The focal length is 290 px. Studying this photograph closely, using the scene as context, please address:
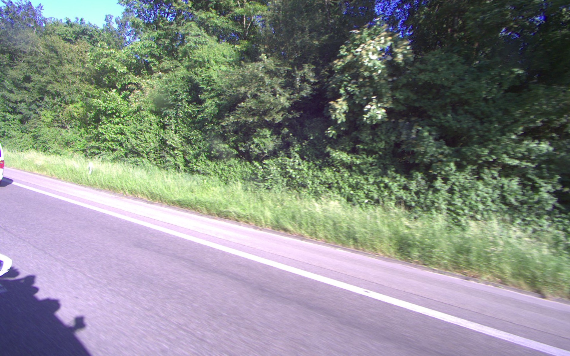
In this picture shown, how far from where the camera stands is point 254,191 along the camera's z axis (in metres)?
13.9

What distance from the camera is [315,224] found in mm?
8774

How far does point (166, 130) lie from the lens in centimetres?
1872

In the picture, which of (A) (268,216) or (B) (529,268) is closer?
(B) (529,268)

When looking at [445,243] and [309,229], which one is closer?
[445,243]

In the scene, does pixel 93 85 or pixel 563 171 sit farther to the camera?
pixel 93 85

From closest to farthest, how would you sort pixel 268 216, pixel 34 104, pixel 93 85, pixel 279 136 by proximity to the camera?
pixel 268 216 < pixel 279 136 < pixel 34 104 < pixel 93 85

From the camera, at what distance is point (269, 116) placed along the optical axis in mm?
12937

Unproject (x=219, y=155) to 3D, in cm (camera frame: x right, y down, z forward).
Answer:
(-380, -170, 1672)

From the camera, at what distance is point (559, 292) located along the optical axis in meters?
5.78

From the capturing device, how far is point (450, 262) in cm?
681

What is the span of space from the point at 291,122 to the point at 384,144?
470cm

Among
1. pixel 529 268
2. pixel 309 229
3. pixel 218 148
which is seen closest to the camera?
pixel 529 268

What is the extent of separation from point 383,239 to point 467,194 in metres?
3.94

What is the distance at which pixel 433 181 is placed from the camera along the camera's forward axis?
10975mm

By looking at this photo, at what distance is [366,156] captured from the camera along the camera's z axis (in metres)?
11.6

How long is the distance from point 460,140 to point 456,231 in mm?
4610

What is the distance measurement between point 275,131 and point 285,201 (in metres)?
4.71

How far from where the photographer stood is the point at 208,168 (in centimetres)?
1617

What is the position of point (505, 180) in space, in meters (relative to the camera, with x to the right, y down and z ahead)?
(6.90, -0.18, 9.23)

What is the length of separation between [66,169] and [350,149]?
16.8 m

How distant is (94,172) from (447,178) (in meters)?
17.2

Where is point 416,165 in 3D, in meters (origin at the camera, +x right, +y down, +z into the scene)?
(5.49, -0.80, 12.31)
